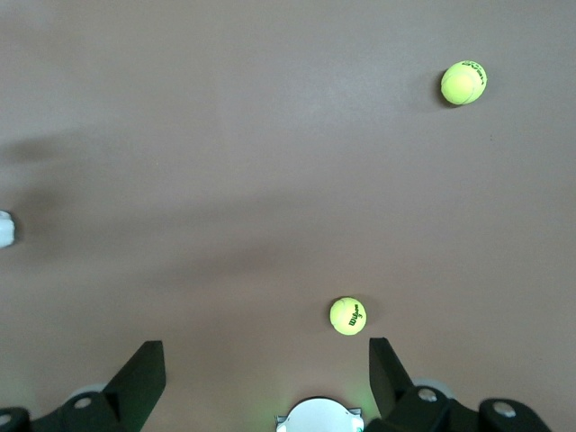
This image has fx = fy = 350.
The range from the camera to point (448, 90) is 57cm.
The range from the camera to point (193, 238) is 68cm.
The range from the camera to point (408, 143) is 62cm.
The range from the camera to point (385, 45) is 59cm.
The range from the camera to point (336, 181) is 64cm.
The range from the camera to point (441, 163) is 63cm.
